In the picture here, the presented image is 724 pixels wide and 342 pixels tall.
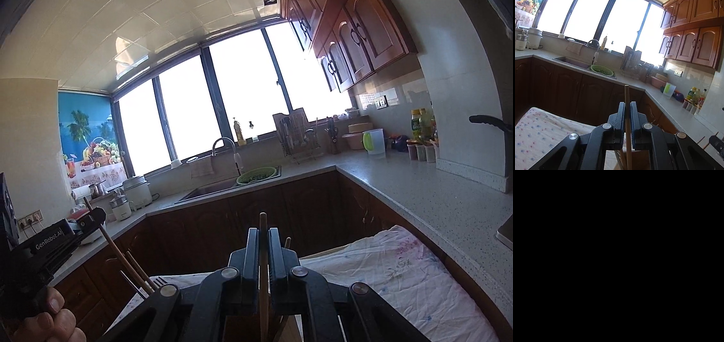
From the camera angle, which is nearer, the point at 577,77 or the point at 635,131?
the point at 635,131

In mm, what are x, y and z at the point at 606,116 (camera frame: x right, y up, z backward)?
(-165, -388, -1306)

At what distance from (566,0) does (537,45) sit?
99.0cm

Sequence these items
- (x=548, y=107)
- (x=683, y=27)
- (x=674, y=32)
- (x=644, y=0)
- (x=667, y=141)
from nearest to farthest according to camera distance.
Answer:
(x=667, y=141), (x=683, y=27), (x=548, y=107), (x=674, y=32), (x=644, y=0)

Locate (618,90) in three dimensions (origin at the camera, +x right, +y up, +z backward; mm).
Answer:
(-15, -66, -1220)

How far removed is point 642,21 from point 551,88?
1.780 m

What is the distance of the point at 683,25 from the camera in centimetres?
99.7

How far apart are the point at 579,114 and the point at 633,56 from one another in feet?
3.461

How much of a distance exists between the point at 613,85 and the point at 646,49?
105.5cm

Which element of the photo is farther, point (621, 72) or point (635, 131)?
point (621, 72)

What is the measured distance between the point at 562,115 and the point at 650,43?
182.1 centimetres

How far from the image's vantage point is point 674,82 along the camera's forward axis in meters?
1.562

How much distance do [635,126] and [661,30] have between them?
1914 mm

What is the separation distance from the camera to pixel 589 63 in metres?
1.595

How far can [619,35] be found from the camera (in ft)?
5.680

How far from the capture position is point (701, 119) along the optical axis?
699 millimetres

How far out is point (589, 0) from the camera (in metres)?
1.481

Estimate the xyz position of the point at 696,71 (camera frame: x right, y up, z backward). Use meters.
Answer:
(0.975, 0.161, -1.144)

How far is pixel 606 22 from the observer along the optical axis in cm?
163.4

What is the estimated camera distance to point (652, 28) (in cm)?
175.1

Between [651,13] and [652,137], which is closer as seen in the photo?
[652,137]

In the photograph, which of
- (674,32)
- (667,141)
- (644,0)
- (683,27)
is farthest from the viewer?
(644,0)

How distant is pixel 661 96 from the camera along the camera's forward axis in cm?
114.9
